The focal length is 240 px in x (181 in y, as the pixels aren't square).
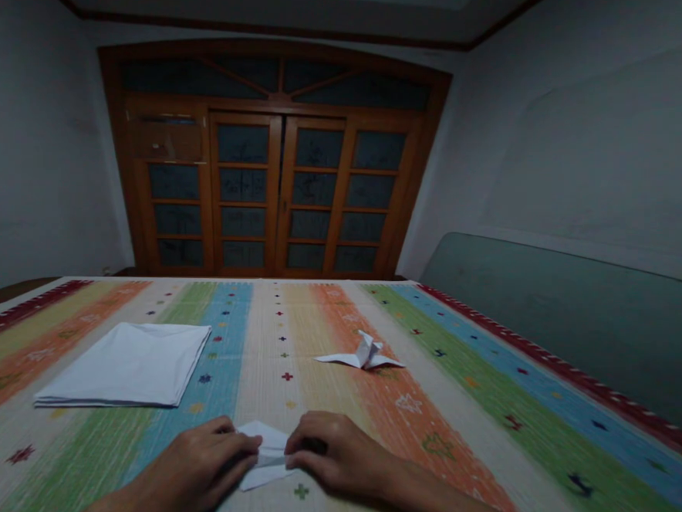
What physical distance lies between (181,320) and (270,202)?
177.8 cm

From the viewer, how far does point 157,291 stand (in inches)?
26.29

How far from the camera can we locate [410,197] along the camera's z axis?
2.483 m

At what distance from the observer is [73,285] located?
617 millimetres

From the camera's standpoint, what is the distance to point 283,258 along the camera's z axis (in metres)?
2.399

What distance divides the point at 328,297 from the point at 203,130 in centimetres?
195.9

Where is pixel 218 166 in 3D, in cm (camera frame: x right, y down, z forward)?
(-101.8, -100.2, 180.1)

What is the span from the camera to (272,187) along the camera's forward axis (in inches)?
79.33

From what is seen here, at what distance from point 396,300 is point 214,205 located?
1932 mm

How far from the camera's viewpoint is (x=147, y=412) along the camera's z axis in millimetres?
318

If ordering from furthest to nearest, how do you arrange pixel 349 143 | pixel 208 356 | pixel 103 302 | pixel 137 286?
1. pixel 349 143
2. pixel 137 286
3. pixel 103 302
4. pixel 208 356

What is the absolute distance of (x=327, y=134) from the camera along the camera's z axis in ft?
6.343

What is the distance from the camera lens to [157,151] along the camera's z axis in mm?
1583

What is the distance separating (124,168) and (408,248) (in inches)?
108.61

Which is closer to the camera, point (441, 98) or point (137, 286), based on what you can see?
point (137, 286)

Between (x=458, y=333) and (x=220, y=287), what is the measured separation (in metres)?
0.725

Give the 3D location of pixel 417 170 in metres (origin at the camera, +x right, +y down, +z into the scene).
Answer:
(0.658, -1.016, 2.345)

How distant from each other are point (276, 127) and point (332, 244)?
4.665 ft

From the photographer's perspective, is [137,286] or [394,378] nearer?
[394,378]

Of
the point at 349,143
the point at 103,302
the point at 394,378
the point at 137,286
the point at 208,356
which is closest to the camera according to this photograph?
the point at 208,356

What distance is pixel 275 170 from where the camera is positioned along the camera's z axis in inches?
76.91

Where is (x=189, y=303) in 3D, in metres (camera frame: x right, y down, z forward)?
(-0.444, 0.189, 0.631)
